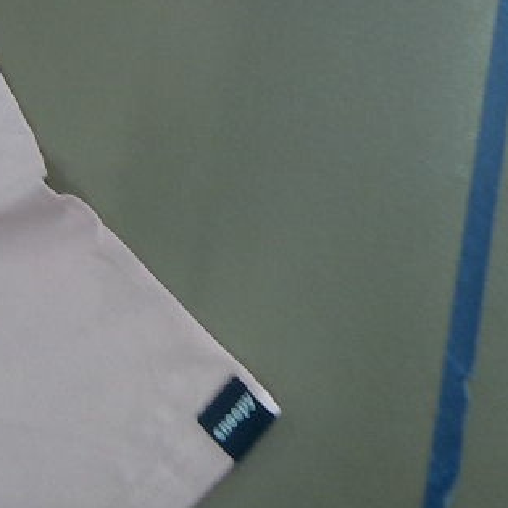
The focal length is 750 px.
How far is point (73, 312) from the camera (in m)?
0.27
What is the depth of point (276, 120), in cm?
28.3
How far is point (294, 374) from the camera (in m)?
0.25
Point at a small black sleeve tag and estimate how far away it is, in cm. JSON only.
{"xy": [234, 420], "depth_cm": 25.0}
